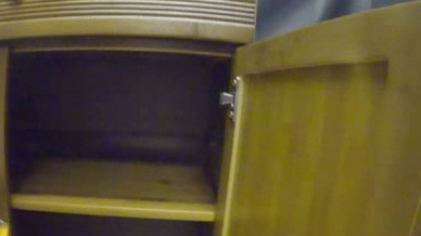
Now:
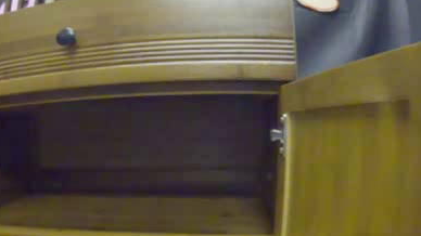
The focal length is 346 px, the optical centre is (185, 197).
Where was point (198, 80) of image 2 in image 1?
[148, 36]
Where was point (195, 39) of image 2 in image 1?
out of view
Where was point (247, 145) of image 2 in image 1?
[193, 112]
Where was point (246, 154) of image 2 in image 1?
[192, 121]
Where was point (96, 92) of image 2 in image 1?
[37, 45]
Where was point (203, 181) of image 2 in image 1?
[143, 148]
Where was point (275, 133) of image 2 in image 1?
[225, 97]
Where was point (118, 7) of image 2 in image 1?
out of view
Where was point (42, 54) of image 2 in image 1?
out of view
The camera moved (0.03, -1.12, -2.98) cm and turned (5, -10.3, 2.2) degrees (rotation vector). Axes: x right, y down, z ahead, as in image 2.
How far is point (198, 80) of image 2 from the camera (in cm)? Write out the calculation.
Match in image 1: (148, 36)
Lens distortion: too large to triangulate
Depth: about 38.5 cm
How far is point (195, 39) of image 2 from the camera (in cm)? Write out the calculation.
Match in image 1: out of view, so can't triangulate
Depth: about 37.3 cm
